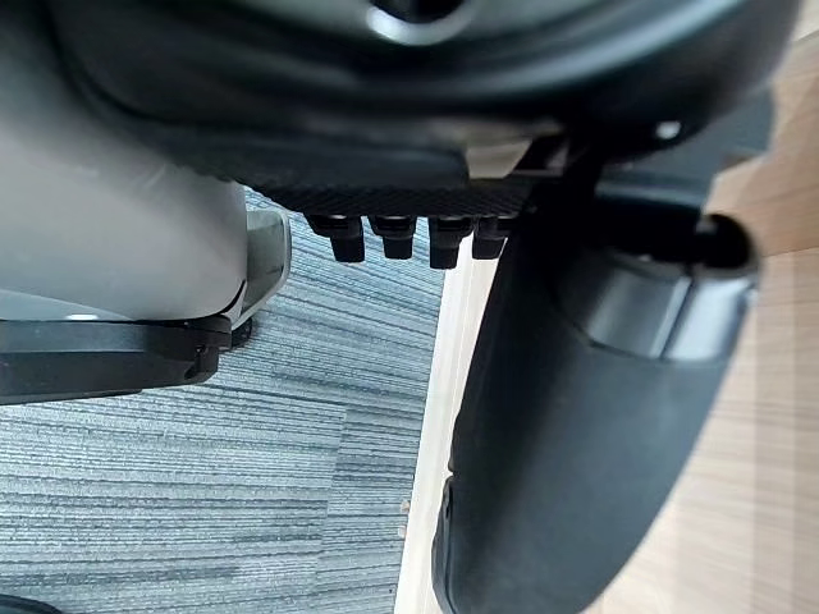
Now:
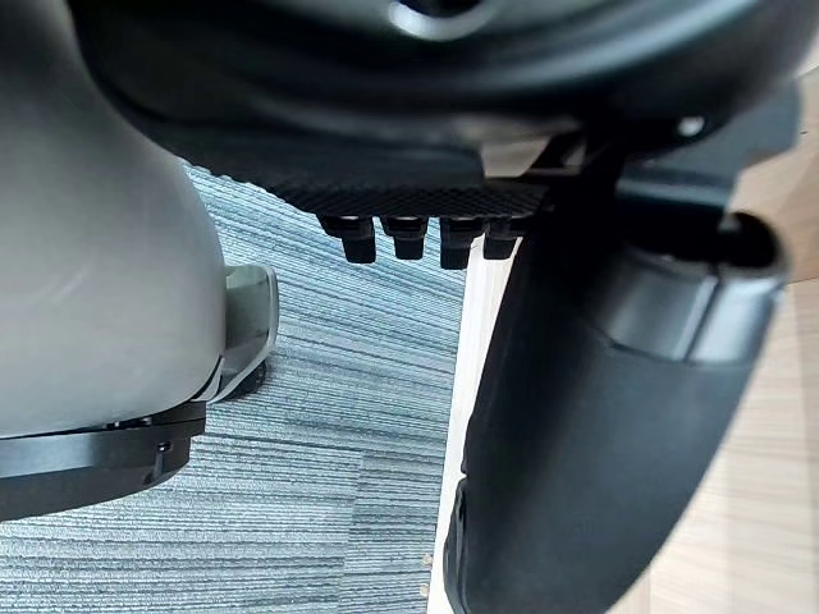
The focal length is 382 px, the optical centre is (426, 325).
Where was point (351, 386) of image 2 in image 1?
[335, 344]
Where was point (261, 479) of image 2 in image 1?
[249, 427]
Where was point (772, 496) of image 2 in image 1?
[724, 454]
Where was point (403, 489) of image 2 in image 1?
[384, 441]
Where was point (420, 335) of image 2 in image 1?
[403, 298]
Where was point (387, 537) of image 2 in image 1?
[368, 484]
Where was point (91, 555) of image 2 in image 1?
[86, 493]
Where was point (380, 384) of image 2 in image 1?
[364, 343]
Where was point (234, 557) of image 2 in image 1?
[224, 497]
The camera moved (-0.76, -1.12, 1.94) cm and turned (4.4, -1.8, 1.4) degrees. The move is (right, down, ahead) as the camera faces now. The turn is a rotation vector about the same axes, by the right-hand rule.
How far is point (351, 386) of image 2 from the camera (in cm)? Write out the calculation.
In image 1: (335, 344)
Lens distortion: small
Without the rotation = (335, 344) rotated by (-4.4, 1.8, -1.4) degrees = (348, 375)
Disparity in y = 375 - 386 = -11 px
Pixels from centre = 375 - 325 = 50 px
Depth = (focal length * move down - pixels from centre * move ahead) / disparity = (382 * (-1.12) - 50 * 1.94) / (-11) = (-427.84 - 97) / (-11) = -524.84 / (-11) = 47.7 cm
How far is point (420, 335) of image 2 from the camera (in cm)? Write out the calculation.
In image 1: (403, 298)
Lens distortion: small
Without the rotation = (403, 298) rotated by (-4.4, 1.8, -1.4) degrees = (415, 328)
Disparity in y = 328 - 335 = -7 px, too small to triangulate
Depth ~ 54.6 cm
